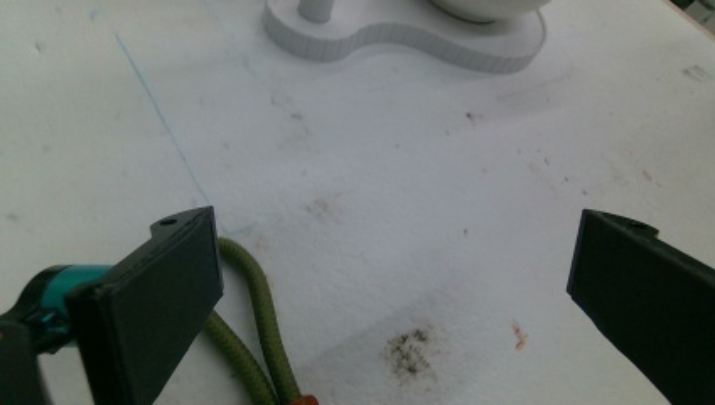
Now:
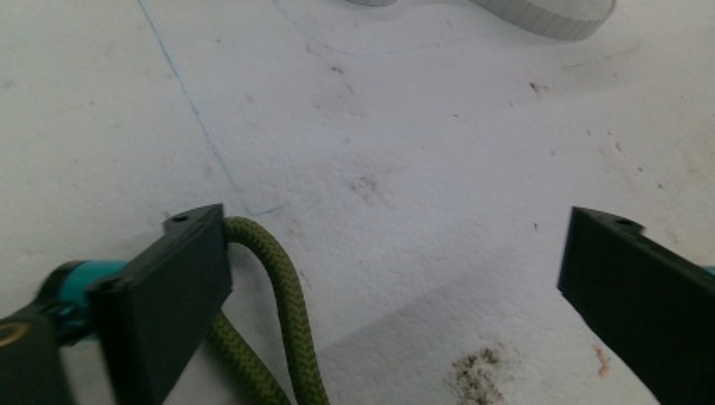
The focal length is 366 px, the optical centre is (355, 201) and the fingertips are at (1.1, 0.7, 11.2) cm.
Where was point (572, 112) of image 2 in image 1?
[504, 135]
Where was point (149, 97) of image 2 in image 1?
[148, 150]
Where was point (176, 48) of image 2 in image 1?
[168, 110]
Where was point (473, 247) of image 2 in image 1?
[408, 251]
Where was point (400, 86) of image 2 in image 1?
[350, 126]
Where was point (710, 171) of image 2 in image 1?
[634, 176]
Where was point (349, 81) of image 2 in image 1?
[307, 125]
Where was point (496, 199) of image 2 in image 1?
[431, 212]
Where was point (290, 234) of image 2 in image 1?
[258, 247]
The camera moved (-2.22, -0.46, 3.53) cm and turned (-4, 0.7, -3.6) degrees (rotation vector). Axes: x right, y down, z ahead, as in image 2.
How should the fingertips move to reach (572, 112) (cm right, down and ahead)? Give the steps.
Match in image 1: (504, 135)
Lens distortion: small
Without the rotation = (504, 135) rotated by (4, -0.7, 3.6) degrees = (506, 118)
Shift in x = 506 − 572 = -66 px
Pixels from centre = 506 − 355 = 151 px
Depth = (focal length × move right − pixels from centre × move ahead) / shift = (366 × (-2.22) − 151 × 3.53) / (-66) = (-812.52 − 533.03) / (-66) = -1345.55 / (-66) = 20.4 cm
Right of the camera = (x − centre x) × depth / focal length = (572 − 355) × 20.4 / 366 = 12.1 cm
Down from the camera = (y − centre y) × depth / focal length = (112 − 201) × 20.4 / 366 = -5.0 cm
From the fingertips = (right, down, depth) − fingertips = (12.1, -5.0, 20.4) − (1.1, 0.7, 11.2) = (11.0, -5.7, 9.2) cm
Would closing now pinch that exact spot? no
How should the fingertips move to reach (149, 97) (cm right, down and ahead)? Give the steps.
Match in image 1: (148, 150)
Lens distortion: small, but the parallax is too slight for a reliable depth
Depth ≈ 11.9 cm
Right of the camera = (x − centre x) × depth / focal length = (149 − 355) × 11.9 / 366 = -6.7 cm
Down from the camera = (y − centre y) × depth / focal length = (97 − 201) × 11.9 / 366 = -3.4 cm
From the fingertips = (right, down, depth) − fingertips = (-6.7, -3.4, 11.9) − (1.1, 0.7, 11.2) = (-7.8, -4.1, 0.7) cm
Would closing now pinch that exact spot? no
